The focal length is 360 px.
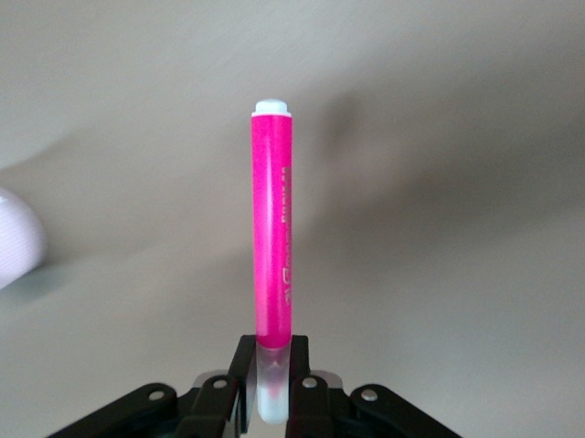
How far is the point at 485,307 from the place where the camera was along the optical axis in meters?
0.243

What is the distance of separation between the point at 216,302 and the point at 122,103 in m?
0.150

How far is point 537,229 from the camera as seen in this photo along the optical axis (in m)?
0.216

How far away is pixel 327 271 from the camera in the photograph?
0.803ft

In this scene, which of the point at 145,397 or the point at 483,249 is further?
the point at 483,249

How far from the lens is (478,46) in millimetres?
178

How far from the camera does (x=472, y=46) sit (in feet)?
0.585

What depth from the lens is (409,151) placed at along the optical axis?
203 millimetres

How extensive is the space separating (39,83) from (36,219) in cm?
9.7

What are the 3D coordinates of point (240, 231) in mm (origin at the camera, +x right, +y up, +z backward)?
(-37, -6, -238)

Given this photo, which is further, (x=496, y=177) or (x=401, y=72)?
(x=496, y=177)

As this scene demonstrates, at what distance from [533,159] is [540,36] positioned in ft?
0.207

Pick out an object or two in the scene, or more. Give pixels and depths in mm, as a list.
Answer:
- pink marker (273, 227): 136 mm

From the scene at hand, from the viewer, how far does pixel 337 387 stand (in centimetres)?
14.0

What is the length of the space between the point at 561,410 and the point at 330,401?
0.270 metres

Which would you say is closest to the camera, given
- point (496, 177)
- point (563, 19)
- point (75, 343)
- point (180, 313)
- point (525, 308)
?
point (563, 19)

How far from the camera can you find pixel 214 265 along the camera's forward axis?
25.2 centimetres

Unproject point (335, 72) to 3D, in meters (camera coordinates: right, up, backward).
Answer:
(0.022, 0.081, -0.189)
